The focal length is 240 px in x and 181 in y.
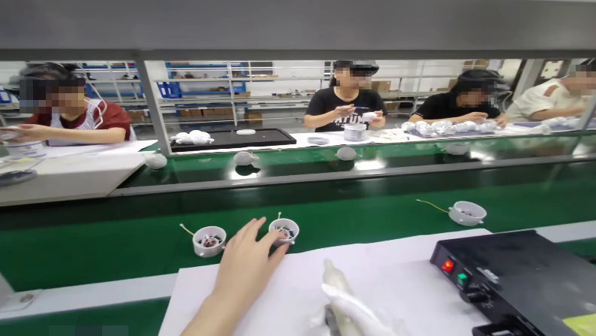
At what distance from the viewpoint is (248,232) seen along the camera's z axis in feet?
1.28

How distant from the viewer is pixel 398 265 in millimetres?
376

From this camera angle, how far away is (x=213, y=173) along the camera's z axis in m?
1.01

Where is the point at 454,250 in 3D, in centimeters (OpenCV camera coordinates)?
(20.5, 14.0, 33.7)

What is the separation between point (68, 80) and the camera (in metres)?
0.96

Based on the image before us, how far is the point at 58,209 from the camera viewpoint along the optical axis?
0.61 m

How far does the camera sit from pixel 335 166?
0.93m

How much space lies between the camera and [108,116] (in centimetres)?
107.7

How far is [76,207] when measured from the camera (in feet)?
2.03

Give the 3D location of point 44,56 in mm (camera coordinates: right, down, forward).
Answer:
(-774, -450, 639)

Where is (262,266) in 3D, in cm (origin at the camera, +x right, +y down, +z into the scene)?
(-4.8, 17.1, 33.3)

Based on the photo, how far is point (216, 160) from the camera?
101.9 cm
